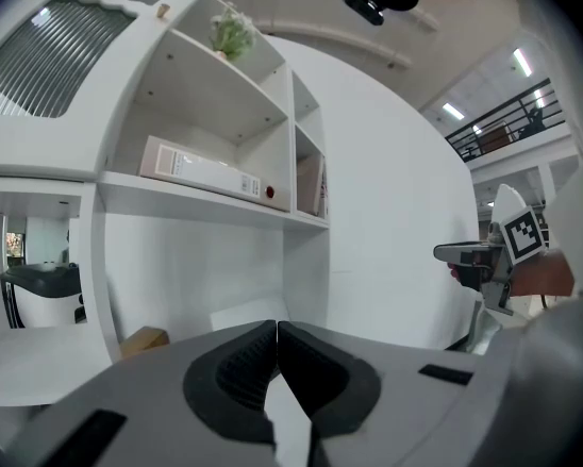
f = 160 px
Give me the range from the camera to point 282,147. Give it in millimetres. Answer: The camera is 450 mm from point 282,147.
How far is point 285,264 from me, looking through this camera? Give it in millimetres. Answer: It's about 787 mm away.
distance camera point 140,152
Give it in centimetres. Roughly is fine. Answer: It's 29 cm away.
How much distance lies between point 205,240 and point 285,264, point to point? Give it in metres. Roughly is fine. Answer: Best guess: 0.46 m.
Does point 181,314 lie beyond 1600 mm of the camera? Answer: No.
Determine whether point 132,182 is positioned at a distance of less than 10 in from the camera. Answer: Yes.
